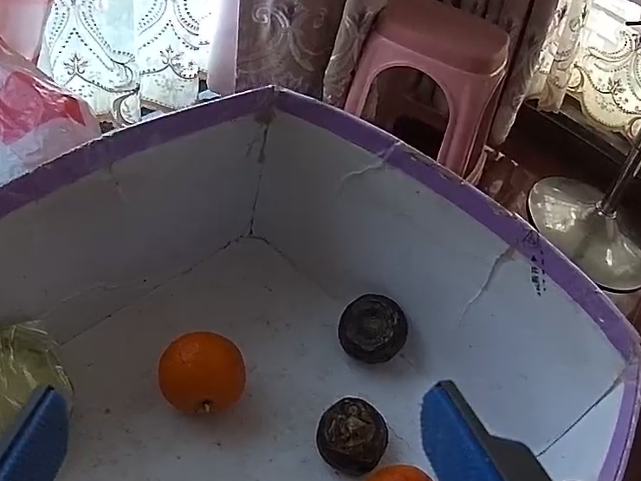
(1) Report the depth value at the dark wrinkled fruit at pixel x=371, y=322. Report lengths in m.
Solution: 0.294
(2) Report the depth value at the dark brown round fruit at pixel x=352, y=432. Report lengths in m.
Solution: 0.251
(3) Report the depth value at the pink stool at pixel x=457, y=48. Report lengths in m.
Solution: 0.936
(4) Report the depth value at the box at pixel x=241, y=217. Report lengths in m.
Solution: 0.348
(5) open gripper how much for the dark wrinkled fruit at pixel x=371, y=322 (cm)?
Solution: 3.9
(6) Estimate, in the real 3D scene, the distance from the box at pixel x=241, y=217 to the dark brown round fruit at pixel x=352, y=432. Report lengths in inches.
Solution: 6.2
